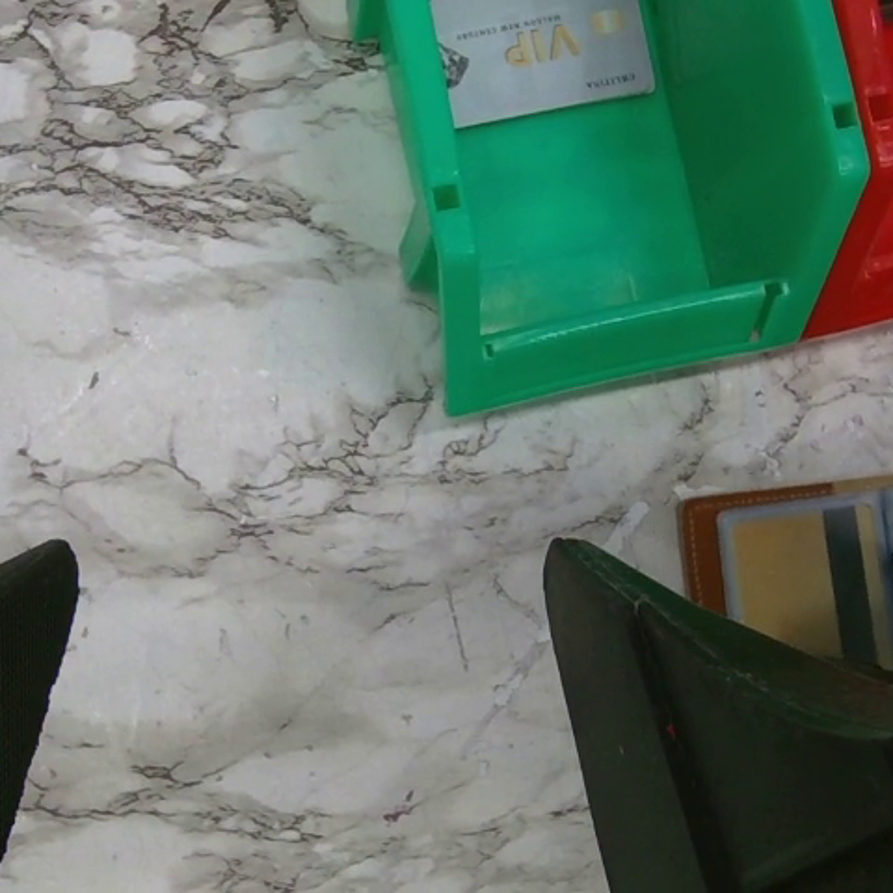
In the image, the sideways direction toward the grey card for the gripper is right.
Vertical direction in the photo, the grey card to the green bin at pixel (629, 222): down.
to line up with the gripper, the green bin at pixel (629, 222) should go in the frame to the left.
